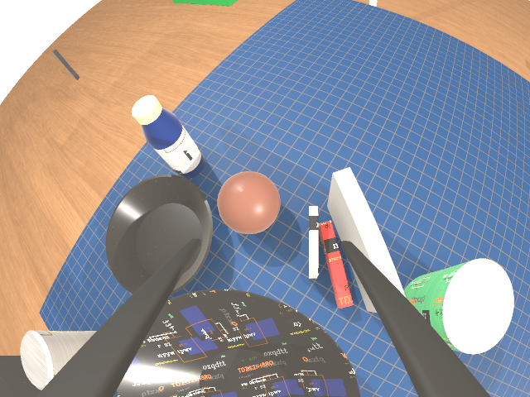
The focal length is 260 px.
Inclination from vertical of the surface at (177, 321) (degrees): 41
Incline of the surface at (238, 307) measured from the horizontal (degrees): 49
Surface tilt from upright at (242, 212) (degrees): 52
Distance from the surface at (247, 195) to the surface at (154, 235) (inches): 6.0
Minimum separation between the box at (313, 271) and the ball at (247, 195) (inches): 1.2
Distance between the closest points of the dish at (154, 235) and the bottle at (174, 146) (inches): 0.5
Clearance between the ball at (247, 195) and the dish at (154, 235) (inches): 0.3
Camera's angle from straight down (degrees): 24
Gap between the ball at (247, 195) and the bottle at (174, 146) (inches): 2.5
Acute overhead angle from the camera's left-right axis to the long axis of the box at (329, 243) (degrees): 79
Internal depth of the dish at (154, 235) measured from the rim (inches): 1.3
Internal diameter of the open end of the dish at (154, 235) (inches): 5.6
